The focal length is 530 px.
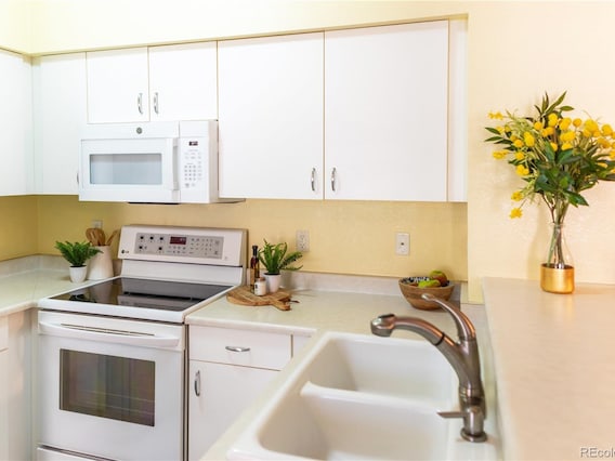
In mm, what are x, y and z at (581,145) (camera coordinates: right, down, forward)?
(872, -270, 1695)

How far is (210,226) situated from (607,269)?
1.83m

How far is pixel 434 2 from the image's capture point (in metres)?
2.06

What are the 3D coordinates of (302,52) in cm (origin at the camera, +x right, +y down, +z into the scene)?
(-2, -76, 227)

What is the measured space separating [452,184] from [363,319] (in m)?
0.65

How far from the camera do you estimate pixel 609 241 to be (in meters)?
1.87

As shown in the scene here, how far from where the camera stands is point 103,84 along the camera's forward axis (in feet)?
8.46

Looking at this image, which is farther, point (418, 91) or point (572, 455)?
point (418, 91)

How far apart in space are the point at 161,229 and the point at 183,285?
1.15 feet

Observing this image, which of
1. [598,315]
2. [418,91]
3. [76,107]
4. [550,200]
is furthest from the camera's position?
[76,107]

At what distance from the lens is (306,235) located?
8.73 ft

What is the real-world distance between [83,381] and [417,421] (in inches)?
64.1

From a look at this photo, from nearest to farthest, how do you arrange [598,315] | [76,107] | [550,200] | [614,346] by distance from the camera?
[614,346], [598,315], [550,200], [76,107]

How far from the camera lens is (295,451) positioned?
1286 mm

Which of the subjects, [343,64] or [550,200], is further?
[343,64]

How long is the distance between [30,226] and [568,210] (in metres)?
2.81

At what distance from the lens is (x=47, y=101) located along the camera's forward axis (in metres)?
2.70

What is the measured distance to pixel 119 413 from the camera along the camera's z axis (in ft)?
7.41

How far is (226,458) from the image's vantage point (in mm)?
1037

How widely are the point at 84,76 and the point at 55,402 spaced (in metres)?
1.55

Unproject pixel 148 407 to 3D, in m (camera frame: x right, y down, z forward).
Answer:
(-0.66, 0.74, 2.20)

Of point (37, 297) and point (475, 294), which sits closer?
point (475, 294)

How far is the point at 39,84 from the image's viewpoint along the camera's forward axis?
2708mm
